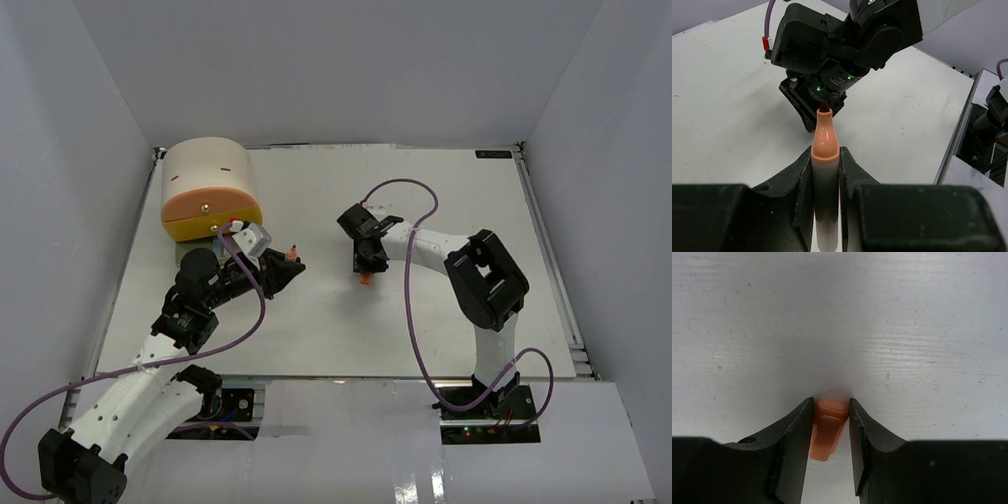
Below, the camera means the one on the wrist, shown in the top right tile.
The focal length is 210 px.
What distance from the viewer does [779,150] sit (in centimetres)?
39.5

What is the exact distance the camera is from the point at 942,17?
20.7 cm

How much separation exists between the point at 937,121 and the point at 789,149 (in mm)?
357

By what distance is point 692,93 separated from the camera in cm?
43.4

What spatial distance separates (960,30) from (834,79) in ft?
1.863

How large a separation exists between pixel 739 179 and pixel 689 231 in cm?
36.0

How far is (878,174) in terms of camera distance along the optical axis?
400 millimetres

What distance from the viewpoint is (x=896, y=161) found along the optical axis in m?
0.423

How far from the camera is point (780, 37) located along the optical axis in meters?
0.219

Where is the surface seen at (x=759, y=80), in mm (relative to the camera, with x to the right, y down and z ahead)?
(-181, -113, 485)

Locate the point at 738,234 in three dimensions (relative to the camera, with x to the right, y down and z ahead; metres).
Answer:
(-0.019, 0.020, 0.039)

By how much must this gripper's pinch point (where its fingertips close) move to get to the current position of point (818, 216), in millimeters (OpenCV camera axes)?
(-5, 35, -31)

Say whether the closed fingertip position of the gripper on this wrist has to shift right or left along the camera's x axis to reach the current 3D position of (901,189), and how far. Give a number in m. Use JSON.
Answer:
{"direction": "right", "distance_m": 0.016}

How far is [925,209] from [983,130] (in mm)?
539

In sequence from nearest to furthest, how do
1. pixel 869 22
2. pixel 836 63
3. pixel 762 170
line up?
pixel 869 22
pixel 836 63
pixel 762 170

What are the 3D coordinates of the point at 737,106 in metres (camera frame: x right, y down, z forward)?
(-0.209, -0.046, 0.435)

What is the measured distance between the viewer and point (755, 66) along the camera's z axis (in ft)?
1.666

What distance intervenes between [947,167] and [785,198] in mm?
447

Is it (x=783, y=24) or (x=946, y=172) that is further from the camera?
(x=946, y=172)

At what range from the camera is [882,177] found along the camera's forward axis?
399 millimetres

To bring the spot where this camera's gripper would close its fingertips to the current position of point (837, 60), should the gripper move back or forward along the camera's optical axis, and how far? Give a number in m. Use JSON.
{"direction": "forward", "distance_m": 0.095}

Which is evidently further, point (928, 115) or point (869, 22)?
point (928, 115)

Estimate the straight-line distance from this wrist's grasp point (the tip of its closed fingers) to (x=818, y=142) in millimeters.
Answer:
53

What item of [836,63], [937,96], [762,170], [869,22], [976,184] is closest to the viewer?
[869,22]

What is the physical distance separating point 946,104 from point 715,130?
0.553m

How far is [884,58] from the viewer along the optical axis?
8.99 inches

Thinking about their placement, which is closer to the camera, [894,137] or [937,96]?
[894,137]
